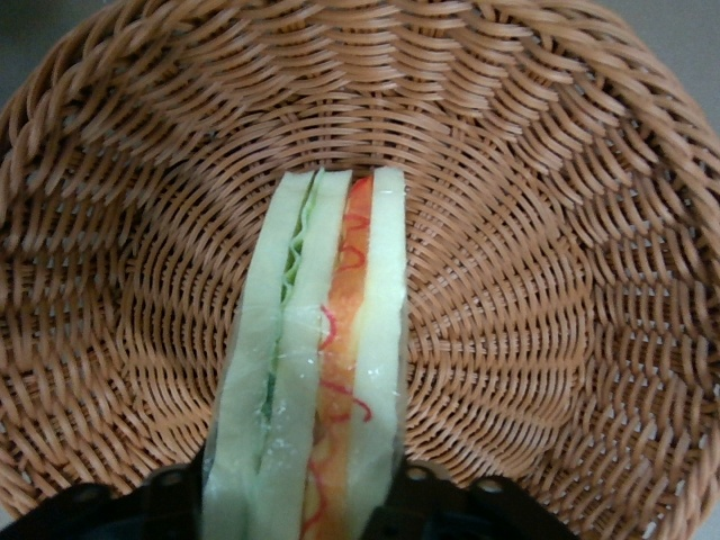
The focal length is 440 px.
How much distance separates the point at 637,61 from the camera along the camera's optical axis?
13.8cm

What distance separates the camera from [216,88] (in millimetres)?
163

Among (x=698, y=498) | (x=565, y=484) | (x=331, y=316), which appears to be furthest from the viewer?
(x=565, y=484)

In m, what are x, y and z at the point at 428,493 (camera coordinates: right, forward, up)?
(0.016, 0.108, -0.054)

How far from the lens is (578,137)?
0.164 metres

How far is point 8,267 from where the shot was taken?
6.20 inches

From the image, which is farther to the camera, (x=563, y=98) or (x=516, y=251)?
(x=516, y=251)

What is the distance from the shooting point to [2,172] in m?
0.140

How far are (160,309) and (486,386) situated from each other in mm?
157

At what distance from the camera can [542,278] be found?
0.649ft

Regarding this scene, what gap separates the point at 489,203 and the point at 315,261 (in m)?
0.086

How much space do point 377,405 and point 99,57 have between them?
0.444 ft

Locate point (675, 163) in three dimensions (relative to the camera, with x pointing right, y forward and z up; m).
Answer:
(0.106, 0.147, 0.038)

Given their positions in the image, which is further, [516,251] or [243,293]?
[516,251]

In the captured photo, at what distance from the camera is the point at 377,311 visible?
13.8cm

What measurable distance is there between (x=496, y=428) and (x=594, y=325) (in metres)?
0.067

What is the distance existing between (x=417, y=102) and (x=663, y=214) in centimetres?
10.2

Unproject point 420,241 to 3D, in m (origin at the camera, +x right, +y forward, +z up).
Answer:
(0.026, 0.196, 0.016)

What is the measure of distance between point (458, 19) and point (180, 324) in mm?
170

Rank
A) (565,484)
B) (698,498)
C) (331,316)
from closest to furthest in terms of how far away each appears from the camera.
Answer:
(331,316)
(698,498)
(565,484)

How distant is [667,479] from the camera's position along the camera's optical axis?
0.571ft

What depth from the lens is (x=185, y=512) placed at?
0.099 meters

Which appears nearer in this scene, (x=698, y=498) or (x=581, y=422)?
(x=698, y=498)
